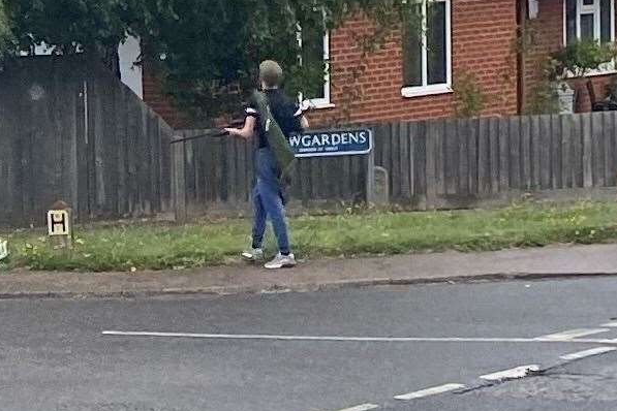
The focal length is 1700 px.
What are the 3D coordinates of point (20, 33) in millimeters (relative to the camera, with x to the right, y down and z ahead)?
(-3311, -1976, 19400)

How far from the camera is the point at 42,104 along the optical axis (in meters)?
20.2

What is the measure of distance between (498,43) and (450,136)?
21.4 feet

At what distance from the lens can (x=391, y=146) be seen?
21466mm

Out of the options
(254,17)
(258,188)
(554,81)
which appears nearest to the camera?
(258,188)

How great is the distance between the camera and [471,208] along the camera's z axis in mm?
21912

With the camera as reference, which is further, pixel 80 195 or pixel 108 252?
pixel 80 195

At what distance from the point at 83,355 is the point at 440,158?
10.9 metres

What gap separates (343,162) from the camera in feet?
69.9

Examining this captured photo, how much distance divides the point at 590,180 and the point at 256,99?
831 centimetres

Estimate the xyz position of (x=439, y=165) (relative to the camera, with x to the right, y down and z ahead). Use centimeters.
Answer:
(168, -51, 2182)

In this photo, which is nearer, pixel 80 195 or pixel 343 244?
pixel 343 244

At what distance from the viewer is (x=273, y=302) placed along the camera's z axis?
14.0 metres

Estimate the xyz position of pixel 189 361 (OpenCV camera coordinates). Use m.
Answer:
(-0.78, 1.03, 11.19)

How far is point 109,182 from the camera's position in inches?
803

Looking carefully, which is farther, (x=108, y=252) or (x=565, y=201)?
(x=565, y=201)

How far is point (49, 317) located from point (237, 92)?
836cm

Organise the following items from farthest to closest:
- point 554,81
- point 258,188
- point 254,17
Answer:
point 554,81 → point 254,17 → point 258,188

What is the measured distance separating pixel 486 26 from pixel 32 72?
32.6 ft

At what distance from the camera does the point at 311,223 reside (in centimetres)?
1896

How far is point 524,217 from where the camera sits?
18.8m

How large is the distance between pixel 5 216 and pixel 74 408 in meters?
10.7

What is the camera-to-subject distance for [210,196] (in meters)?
20.7
